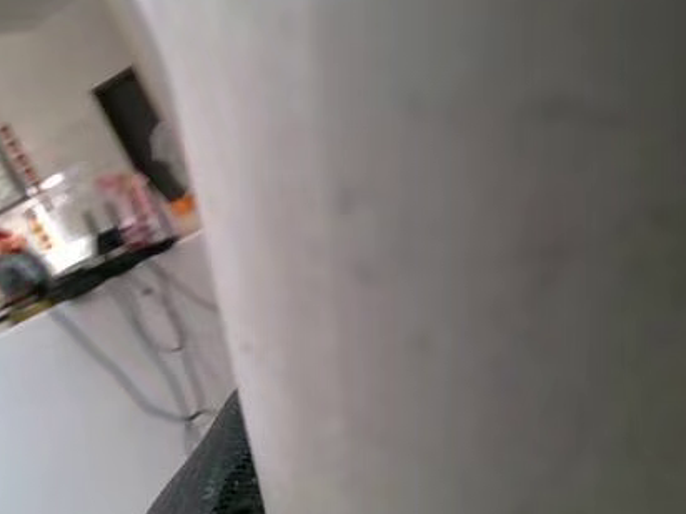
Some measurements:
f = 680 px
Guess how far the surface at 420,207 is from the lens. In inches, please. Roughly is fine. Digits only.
2
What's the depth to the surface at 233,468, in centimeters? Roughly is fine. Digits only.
7
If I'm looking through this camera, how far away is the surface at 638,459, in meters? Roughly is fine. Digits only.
0.05
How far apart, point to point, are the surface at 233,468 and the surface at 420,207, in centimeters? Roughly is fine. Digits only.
4
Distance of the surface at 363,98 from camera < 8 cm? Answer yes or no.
Yes
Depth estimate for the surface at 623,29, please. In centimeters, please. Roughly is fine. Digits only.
4
